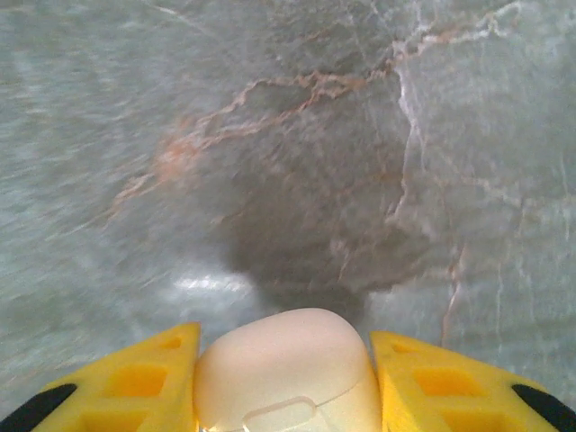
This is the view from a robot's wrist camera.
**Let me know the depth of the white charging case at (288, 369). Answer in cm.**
The distance between the lens and the white charging case at (288, 369) is 7 cm.

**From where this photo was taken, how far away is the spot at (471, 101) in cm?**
Measured from the camera, the spot at (471, 101) is 8 cm away.

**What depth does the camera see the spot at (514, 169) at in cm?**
From the viewpoint of this photo, the spot at (514, 169) is 9 cm away.

